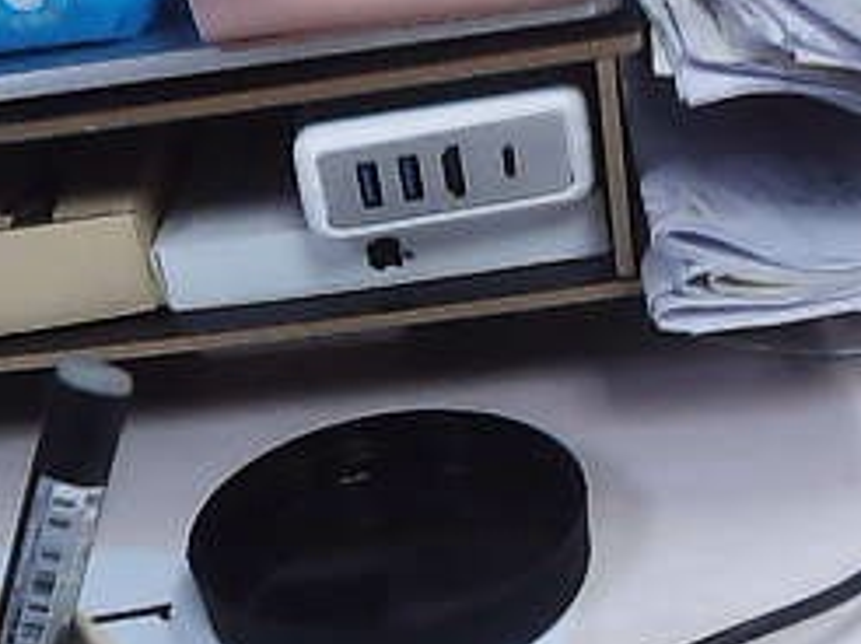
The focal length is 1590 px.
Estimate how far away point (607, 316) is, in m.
0.501
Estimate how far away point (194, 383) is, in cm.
51.0
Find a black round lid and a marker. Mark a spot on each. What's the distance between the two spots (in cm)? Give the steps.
Black round lid: pixel (386, 551), depth ≈ 40.1 cm
Marker: pixel (85, 418), depth ≈ 22.2 cm
Gap in the image plane ≈ 5.0 cm
Depth gap = 40.1 - 22.2 = 17.9 cm
Distance = sqrt(gap in the image plane^2 + depth gap^2) = sqrt(5.0^2 + 17.9^2) = 18.6 cm
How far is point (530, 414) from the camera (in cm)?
45.7
